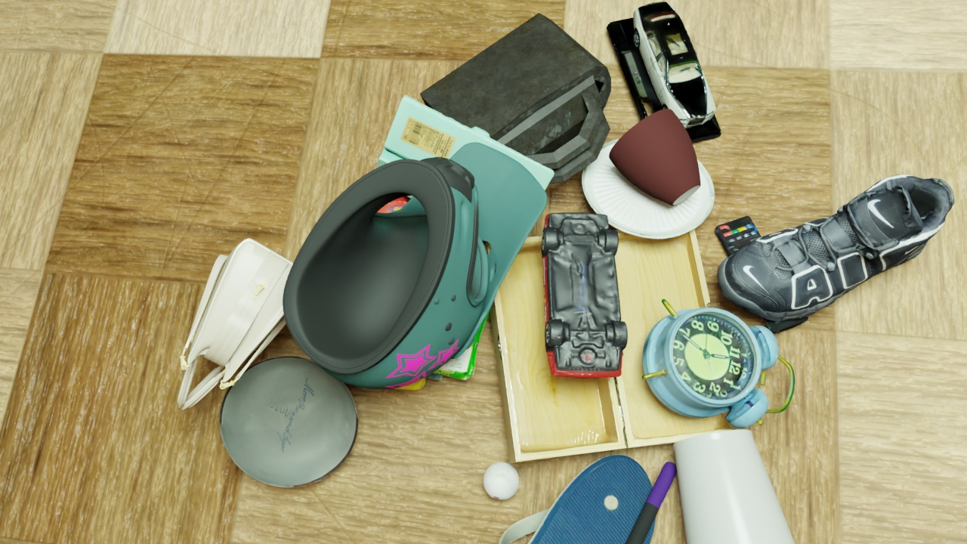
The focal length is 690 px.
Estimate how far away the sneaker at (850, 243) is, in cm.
71.9
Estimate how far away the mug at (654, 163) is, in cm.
79.1
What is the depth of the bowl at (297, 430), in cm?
79.3
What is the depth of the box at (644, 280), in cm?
78.0
